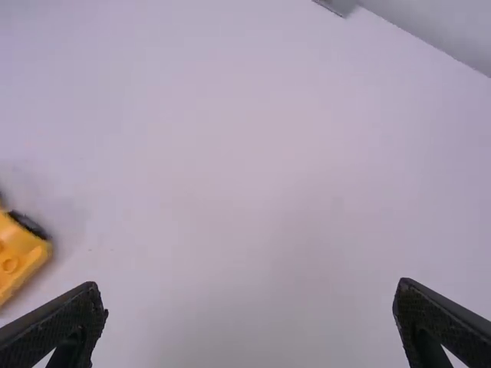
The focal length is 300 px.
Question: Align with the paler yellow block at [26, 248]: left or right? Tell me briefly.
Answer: Left.

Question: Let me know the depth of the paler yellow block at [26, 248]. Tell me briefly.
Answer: About 176 mm.

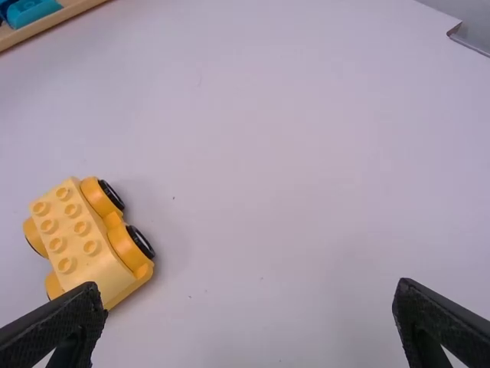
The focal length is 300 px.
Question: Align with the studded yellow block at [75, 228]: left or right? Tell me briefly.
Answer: Left.

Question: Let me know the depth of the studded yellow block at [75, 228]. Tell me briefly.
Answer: About 181 mm.

